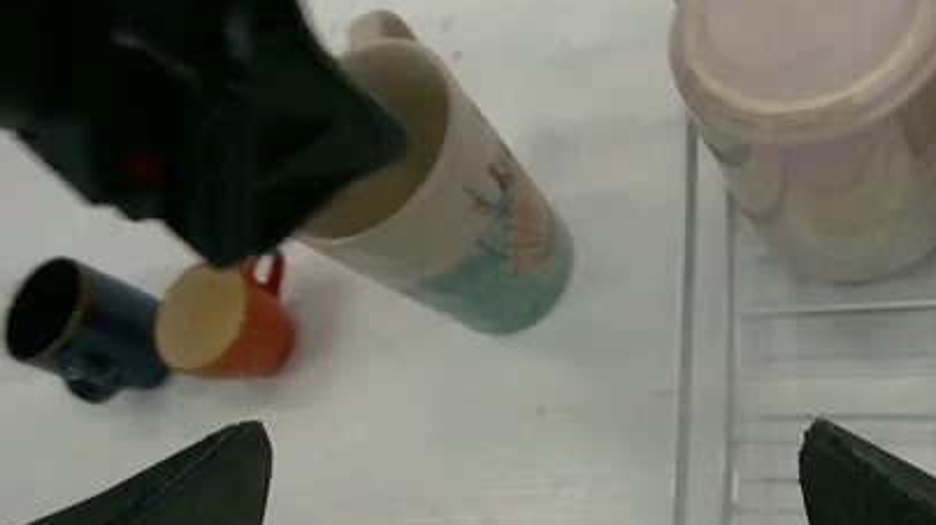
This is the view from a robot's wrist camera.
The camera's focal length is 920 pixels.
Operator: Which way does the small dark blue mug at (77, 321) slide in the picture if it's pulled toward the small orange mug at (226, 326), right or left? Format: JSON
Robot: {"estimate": "right"}
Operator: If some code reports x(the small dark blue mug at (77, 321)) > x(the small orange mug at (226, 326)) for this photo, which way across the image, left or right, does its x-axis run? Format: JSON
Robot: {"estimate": "left"}
